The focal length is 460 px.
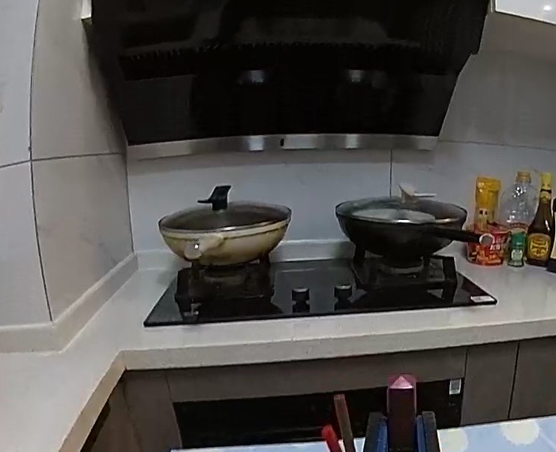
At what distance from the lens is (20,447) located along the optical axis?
0.507m

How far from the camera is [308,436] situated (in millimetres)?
860

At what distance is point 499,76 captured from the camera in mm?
1310

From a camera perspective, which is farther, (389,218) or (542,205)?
(542,205)

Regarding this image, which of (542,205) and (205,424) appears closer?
(205,424)

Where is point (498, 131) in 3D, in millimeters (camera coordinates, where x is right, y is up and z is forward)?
(678, 324, 1335)

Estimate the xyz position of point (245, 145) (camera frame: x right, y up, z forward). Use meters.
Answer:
(-0.096, 0.225, 1.289)

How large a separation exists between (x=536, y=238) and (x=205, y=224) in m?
0.911

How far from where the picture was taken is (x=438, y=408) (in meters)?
0.857

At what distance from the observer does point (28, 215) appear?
780 mm

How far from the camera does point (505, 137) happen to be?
4.386 ft

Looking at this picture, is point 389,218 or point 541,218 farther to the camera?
point 541,218

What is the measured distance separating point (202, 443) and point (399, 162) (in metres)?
0.951

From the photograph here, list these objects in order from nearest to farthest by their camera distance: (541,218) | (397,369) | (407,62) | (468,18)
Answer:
(397,369) → (468,18) → (407,62) → (541,218)

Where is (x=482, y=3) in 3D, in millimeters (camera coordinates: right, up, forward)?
(424, 531, 901)

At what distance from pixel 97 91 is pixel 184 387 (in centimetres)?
74.4

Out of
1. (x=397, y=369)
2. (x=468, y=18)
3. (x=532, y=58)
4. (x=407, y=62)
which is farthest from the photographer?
(x=532, y=58)

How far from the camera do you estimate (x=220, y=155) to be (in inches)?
52.78

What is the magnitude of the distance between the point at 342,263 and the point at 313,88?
19.06 inches

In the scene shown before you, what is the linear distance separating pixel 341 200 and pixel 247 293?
46.8 centimetres

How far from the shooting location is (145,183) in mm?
1354

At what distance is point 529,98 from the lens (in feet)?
4.316

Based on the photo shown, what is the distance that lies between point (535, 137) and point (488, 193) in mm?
275
